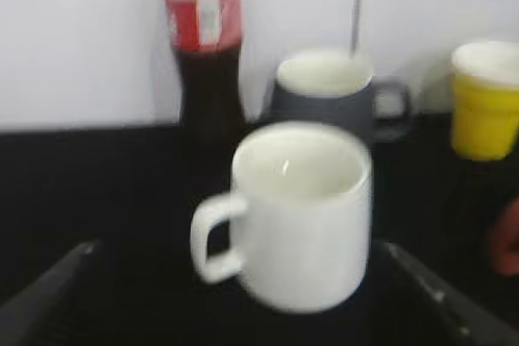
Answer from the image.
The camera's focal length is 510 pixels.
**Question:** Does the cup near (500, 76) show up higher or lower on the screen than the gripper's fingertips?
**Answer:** higher

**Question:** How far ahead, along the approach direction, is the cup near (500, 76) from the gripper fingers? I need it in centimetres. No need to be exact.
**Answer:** 31cm

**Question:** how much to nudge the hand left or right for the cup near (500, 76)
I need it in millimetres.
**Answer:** 218mm to the right

